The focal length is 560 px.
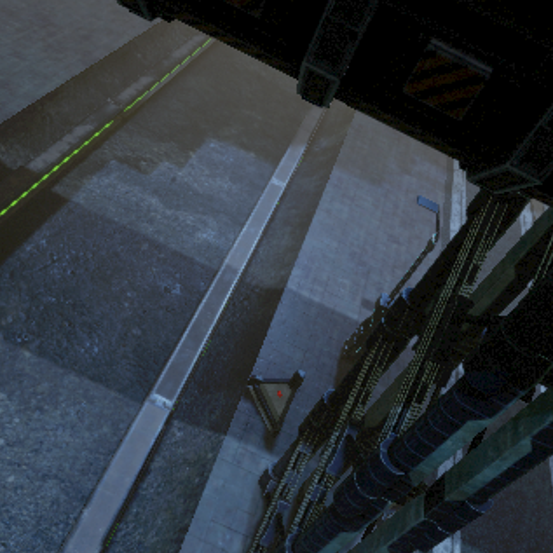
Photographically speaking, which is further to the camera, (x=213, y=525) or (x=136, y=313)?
(x=136, y=313)

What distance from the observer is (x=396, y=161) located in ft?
79.7

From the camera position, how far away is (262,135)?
23.9m

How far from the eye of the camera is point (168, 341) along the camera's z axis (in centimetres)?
1577

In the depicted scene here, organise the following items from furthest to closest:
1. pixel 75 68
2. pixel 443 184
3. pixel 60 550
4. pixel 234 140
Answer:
pixel 443 184 → pixel 234 140 → pixel 75 68 → pixel 60 550

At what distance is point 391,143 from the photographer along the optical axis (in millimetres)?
25191

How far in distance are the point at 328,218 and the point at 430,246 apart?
295 inches

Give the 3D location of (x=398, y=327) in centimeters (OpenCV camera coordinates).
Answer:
(181, 70, 818)

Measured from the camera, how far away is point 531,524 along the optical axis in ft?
48.0

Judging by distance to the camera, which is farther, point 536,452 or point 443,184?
point 443,184

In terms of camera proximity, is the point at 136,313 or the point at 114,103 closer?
the point at 136,313

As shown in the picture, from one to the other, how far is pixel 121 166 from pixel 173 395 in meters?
9.16

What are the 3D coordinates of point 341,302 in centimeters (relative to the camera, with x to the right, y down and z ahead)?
(205, 73, 1739)

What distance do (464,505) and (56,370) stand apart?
422 inches

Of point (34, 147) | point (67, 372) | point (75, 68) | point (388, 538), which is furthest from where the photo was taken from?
point (75, 68)

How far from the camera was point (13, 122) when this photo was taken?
58.5ft

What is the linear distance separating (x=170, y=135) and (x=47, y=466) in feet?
42.7

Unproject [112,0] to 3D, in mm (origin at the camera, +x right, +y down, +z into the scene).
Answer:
(-7439, -12646, 24777)

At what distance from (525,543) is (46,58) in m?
21.5

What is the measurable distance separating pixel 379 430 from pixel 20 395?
833 cm

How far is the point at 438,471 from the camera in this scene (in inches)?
579

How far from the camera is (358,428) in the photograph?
8491 millimetres

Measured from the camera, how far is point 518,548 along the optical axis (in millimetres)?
14073
